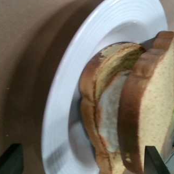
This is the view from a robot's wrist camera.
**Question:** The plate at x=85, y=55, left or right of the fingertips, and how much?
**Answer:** right 2 mm

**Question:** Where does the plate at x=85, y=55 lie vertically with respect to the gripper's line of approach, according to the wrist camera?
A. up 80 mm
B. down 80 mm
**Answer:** A

